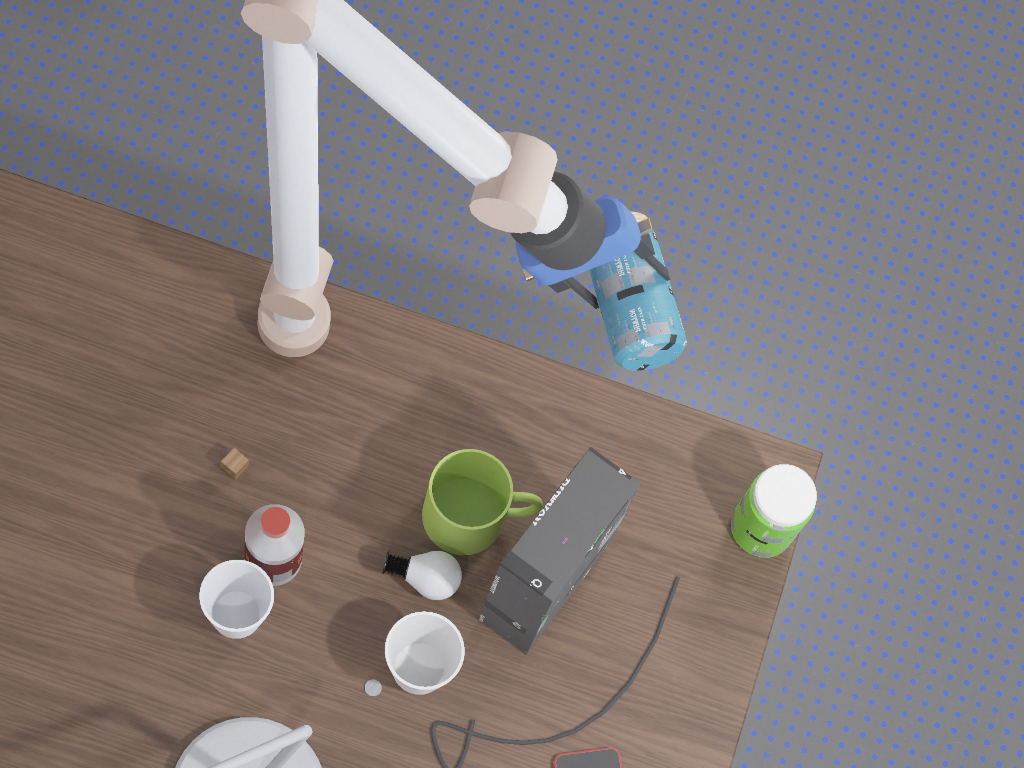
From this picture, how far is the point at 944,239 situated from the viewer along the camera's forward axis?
357.4 centimetres

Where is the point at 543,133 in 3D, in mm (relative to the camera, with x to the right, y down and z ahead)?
(46, -369, 3561)

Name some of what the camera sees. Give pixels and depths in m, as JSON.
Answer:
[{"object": "box", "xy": [558, 550], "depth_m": 2.404}, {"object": "bottle", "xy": [275, 542], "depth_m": 2.485}]

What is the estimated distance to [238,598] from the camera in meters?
2.58

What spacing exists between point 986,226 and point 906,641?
0.66 meters

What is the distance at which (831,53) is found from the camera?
12.012ft

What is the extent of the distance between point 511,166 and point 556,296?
1.41 meters

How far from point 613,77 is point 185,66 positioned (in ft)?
2.08

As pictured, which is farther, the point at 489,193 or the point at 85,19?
the point at 85,19

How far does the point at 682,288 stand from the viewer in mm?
3500

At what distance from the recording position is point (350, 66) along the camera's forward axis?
2.02 meters

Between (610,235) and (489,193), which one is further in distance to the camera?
(610,235)

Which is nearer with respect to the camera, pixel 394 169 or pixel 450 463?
pixel 450 463

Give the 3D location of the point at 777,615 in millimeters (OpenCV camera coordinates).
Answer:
(367, 320, 3346)

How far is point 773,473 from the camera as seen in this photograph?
8.401ft

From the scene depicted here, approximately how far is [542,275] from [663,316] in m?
0.15

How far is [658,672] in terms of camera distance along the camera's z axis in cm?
260.5

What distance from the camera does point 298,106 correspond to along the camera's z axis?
2152mm
